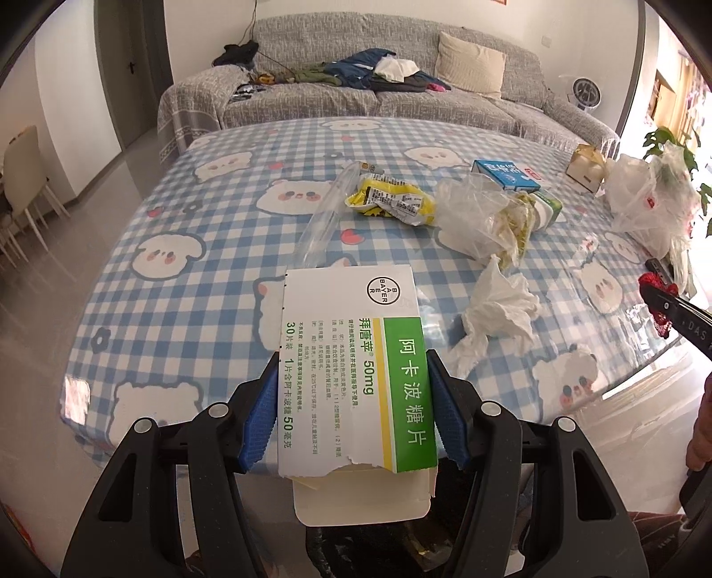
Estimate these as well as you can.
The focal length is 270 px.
Is the yellow snack wrapper at (392, 202) farther from the camera than the crumpled white tissue at (499, 311)?
A: No B: Yes
B: Yes
Next, the distance between the crumpled white tissue at (499, 311) and the surface at (338, 144).
A: 7.7 centimeters B: 36.8 centimeters C: 16.8 centimeters
B: 36.8 centimeters
Looking at this photo, what's the depth of the surface at (338, 144)?
A: 40.1 centimeters B: 26.5 centimeters
A: 40.1 centimeters
How far into the scene is the checked table at (187, 285), counting from the camera?
A: 22.1 centimeters B: 7.0 centimeters C: 10.2 centimeters D: 15.1 centimeters
A: 22.1 centimeters
Estimate how far from the lens the surface at (147, 225) is.
A: 28.0 centimeters B: 13.3 centimeters
A: 28.0 centimeters
